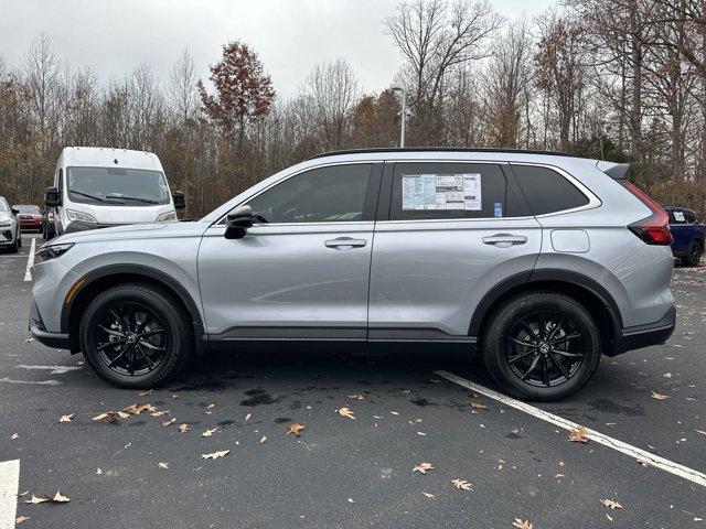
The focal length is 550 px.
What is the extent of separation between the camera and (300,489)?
9.64 ft

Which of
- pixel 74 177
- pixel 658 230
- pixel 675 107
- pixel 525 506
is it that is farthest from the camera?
pixel 675 107

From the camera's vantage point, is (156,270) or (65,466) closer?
(65,466)

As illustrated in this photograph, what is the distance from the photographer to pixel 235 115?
112 feet

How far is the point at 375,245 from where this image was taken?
404 cm

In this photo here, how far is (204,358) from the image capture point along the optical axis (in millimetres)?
5281

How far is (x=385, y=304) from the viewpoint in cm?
408

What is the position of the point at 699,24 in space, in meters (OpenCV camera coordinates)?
(10.70, -7.40, 16.91)

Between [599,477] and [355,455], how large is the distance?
140cm

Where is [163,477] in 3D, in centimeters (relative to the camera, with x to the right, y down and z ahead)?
(-105, 119, 305)

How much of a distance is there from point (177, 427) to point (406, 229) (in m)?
2.11

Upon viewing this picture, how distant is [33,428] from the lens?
3670mm

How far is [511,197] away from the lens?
4.15 metres

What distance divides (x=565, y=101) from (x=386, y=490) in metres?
28.0

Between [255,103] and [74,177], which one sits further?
[255,103]

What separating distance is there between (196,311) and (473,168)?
239cm

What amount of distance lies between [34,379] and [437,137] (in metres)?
28.4

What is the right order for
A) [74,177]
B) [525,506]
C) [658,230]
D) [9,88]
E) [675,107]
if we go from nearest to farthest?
[525,506], [658,230], [74,177], [675,107], [9,88]

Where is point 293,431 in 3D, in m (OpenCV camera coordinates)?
(-0.39, 1.11, 3.63)

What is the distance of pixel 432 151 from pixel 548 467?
2.42m

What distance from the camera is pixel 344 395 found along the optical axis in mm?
4305

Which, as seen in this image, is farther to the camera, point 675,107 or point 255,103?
point 255,103

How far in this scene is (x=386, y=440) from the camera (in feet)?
11.6
